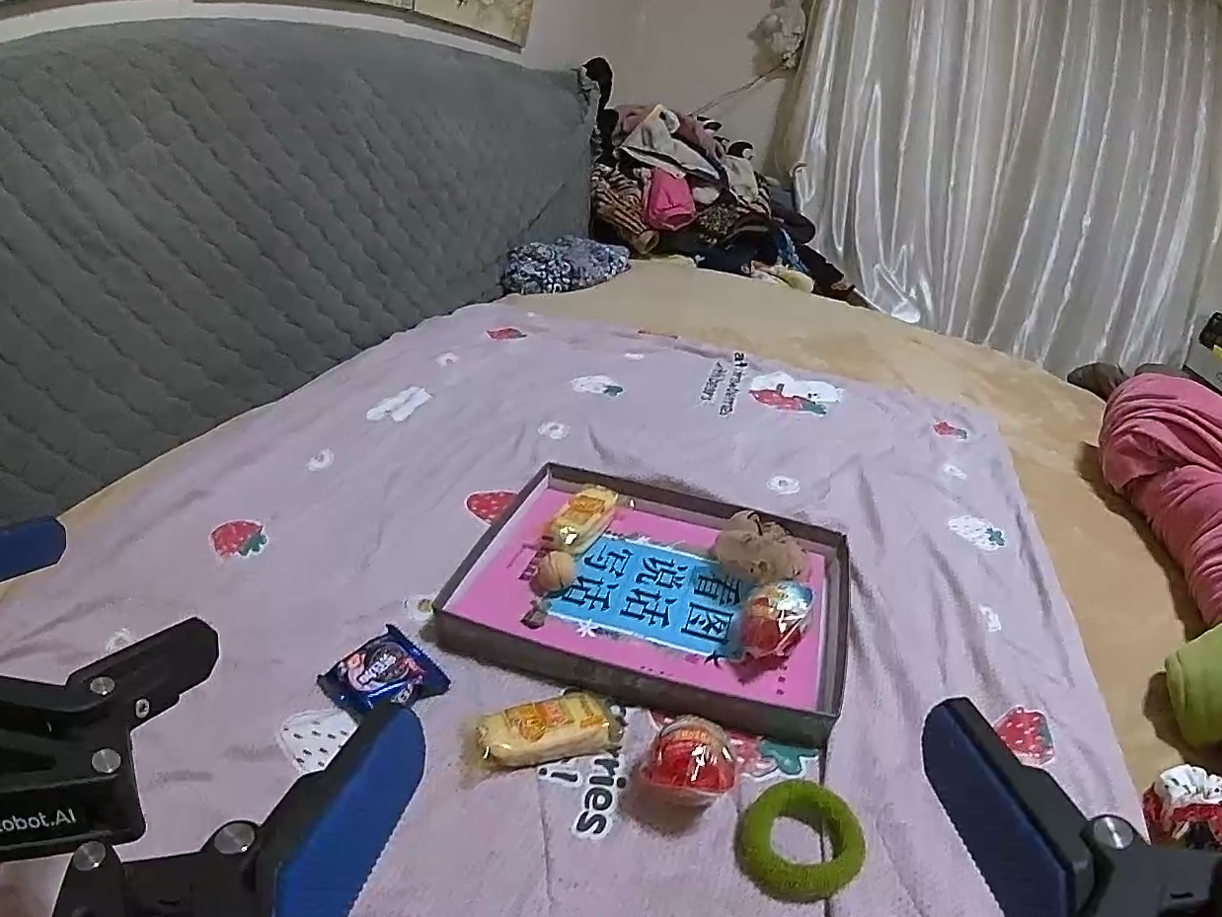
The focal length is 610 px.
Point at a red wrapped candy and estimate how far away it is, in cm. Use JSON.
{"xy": [691, 764], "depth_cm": 31.8}
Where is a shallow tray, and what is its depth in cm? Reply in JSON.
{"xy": [625, 690], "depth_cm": 41.4}
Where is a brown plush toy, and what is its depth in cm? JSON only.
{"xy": [763, 544], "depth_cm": 49.5}
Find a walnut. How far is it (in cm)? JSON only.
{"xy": [553, 573], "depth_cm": 48.2}
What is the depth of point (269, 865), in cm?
5.7
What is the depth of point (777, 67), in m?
2.101
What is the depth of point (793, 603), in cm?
44.8
